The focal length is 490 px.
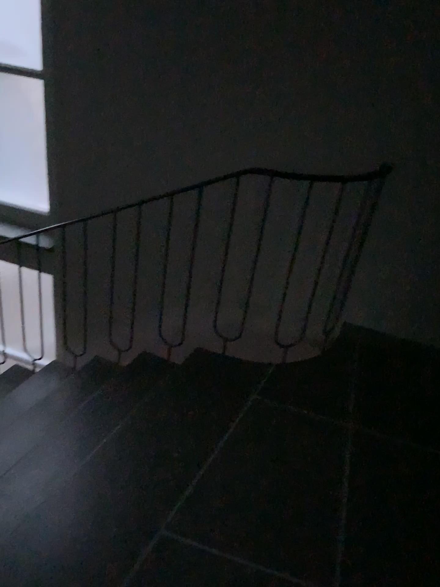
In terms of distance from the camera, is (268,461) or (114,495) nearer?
(114,495)

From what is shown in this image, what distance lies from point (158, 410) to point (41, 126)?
79.3 inches

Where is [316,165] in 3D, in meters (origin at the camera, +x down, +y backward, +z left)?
(-0.57, -2.27, -0.45)

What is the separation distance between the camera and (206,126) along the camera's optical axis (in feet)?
7.76

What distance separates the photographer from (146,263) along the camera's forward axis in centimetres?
277

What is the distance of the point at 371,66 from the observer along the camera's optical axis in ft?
6.68

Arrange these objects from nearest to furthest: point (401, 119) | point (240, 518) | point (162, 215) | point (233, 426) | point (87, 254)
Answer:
1. point (240, 518)
2. point (233, 426)
3. point (401, 119)
4. point (162, 215)
5. point (87, 254)

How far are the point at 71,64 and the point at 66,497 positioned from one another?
204cm

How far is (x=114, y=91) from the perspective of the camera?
243cm

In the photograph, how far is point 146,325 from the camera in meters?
2.97

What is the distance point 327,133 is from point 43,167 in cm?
183

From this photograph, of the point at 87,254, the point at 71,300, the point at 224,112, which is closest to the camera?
the point at 224,112

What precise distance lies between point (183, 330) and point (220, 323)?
26 centimetres

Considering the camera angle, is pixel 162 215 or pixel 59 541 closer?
pixel 59 541

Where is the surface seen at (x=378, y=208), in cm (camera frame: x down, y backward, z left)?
(-37, -227, -74)

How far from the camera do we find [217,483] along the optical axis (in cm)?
167

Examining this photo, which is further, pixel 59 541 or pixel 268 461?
pixel 268 461

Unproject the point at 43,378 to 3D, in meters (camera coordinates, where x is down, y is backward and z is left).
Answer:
(0.51, -2.70, 0.97)

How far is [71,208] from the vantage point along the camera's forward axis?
2855 millimetres

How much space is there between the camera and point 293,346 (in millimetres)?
2766

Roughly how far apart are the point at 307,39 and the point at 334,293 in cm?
120

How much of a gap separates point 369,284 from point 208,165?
1.01m

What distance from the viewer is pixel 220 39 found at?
2172 mm
